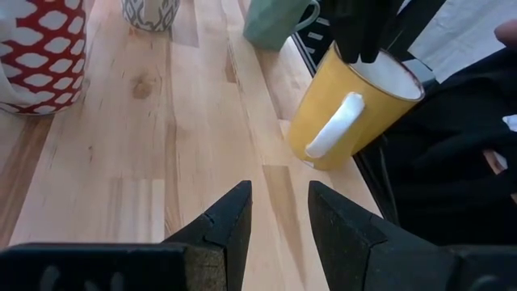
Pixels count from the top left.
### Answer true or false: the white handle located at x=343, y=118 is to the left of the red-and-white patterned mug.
false

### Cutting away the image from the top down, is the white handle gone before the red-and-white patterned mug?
no

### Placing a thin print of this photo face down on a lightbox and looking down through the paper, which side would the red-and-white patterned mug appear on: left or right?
right

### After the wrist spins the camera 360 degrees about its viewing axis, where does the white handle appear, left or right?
right

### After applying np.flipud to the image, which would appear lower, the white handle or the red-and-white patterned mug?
the red-and-white patterned mug

